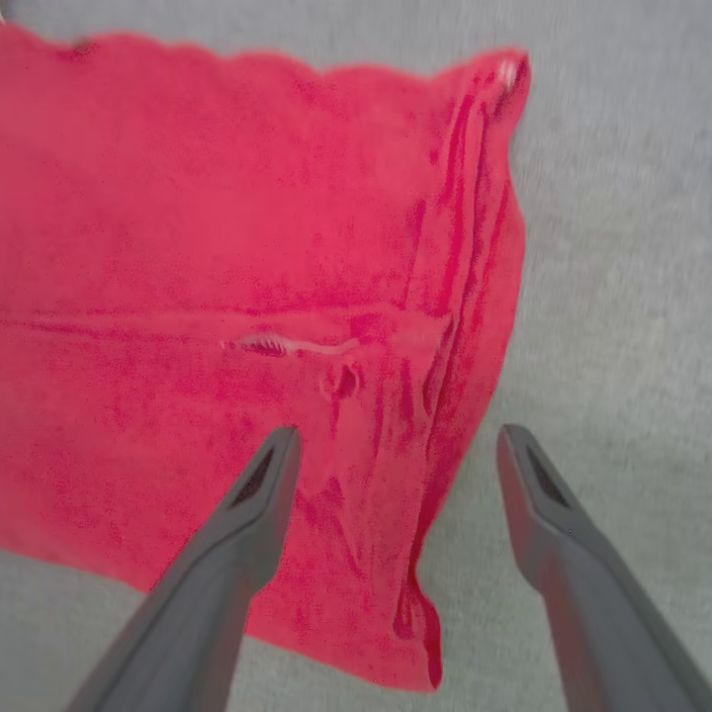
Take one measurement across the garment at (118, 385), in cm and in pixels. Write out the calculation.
Physical size ≈ 22.7 cm
Opposite edges: (101, 573), (151, 41)
Size in the image = √((151 - 101)² + (573 - 41)²) = 534 px
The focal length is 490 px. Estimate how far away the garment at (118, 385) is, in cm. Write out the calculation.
Distance from the camera = focal length · physical size / size in the image = 490 · 22.7 / 534 = 20.8 cm
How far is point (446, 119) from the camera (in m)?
0.19
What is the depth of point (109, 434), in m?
0.17
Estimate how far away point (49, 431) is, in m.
0.18
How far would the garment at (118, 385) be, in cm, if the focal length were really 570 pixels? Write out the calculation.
Distance from the camera = focal length · physical size / size in the image = 570 · 22.7 / 534 = 24.2 cm
